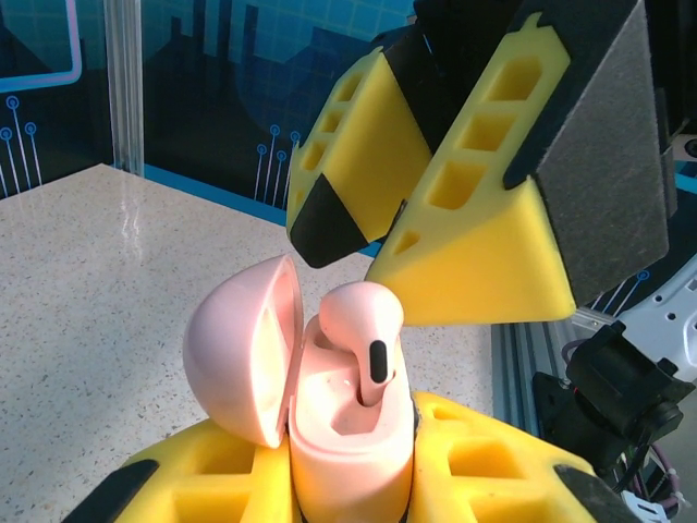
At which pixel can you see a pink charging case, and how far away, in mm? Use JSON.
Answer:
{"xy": [349, 437], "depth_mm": 63}

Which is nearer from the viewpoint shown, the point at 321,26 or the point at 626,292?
the point at 321,26

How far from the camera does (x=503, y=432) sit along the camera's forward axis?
6.9 cm

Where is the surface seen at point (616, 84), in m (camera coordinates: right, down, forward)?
(0.045, -0.029, 0.070)

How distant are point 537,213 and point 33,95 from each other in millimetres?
737

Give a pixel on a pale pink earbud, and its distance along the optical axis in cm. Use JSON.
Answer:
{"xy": [365, 320], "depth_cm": 7.6}

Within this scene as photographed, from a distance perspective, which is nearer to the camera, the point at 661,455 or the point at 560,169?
the point at 560,169

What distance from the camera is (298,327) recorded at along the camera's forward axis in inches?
3.53

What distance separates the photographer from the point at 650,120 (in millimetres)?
78

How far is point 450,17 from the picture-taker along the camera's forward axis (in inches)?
4.83

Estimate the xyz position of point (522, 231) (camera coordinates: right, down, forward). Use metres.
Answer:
(0.030, -0.005, 0.072)

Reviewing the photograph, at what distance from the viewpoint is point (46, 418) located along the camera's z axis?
348 millimetres

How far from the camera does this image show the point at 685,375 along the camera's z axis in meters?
0.336

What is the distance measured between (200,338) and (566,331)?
675mm

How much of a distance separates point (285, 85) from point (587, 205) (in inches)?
26.18

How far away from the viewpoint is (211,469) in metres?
0.067

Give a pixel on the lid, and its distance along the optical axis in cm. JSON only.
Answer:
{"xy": [241, 349], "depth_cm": 6.1}

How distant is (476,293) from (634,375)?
0.355 metres

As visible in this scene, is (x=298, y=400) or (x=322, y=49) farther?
(x=322, y=49)

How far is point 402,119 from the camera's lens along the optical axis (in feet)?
0.431
